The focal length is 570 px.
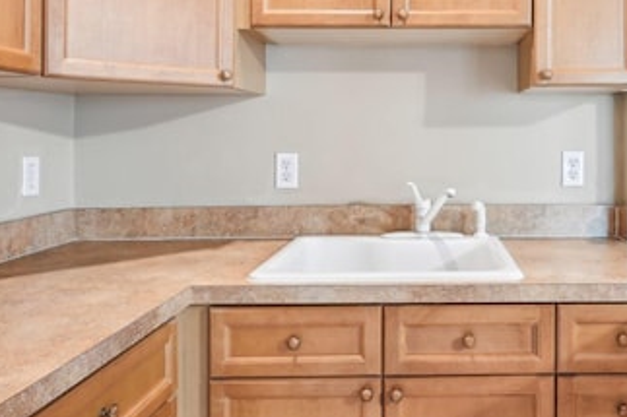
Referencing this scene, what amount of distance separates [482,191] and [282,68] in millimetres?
828

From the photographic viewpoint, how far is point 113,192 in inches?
84.8

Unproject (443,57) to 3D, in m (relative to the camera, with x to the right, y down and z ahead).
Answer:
(0.46, -0.53, 1.92)

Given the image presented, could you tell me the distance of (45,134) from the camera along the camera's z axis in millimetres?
2036

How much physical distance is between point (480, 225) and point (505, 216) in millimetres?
147

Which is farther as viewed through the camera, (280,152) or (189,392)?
(280,152)

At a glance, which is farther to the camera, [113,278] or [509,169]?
[509,169]

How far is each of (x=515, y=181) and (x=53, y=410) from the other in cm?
148

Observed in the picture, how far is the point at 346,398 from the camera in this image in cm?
147

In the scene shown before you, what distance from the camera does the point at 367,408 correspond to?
146 cm

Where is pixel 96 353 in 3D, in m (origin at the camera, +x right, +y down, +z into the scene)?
(-0.36, 0.24, 1.11)

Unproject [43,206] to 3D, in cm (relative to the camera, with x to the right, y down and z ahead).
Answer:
(-83, -2, 204)

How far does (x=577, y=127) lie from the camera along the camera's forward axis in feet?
6.11

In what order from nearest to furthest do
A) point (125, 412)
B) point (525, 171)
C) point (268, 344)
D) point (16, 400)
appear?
point (16, 400)
point (125, 412)
point (268, 344)
point (525, 171)

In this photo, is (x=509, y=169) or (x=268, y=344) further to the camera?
(x=509, y=169)

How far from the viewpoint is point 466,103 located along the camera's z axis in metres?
1.92

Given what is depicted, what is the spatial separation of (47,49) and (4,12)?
0.50ft

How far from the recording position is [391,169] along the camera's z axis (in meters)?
2.00

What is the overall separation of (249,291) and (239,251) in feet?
1.31

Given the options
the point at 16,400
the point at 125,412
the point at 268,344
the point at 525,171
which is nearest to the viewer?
the point at 16,400

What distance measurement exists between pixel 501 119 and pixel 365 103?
49 cm

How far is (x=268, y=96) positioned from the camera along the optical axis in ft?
6.71

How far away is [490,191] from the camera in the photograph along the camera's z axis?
1940 mm
